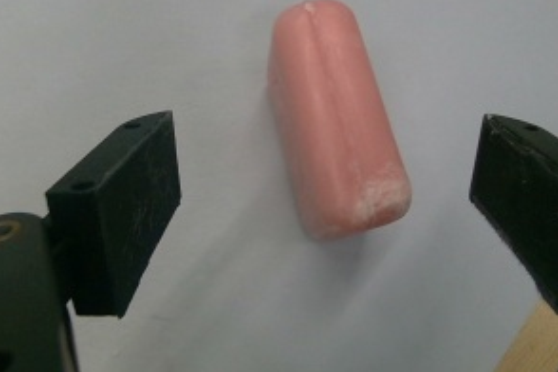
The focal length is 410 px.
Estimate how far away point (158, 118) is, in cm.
9.9
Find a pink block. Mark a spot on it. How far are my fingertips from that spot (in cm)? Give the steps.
Where the fingertips would meet: at (318, 130), depth ≈ 10.8 cm
Pink block: at (352, 186), depth ≈ 12.1 cm
Ahead = object depth − fingertip depth = 12.1 − 10.8 = 1.3 cm
Right of the fingertips ≈ 1.1 cm
Down from the fingertips ≈ 1.6 cm
Distance = √(ahead² + right² + down²) = √(1.3² + 1.1² + 1.6²) = 2.3 cm
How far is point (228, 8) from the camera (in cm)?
19.4
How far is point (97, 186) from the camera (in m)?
0.071
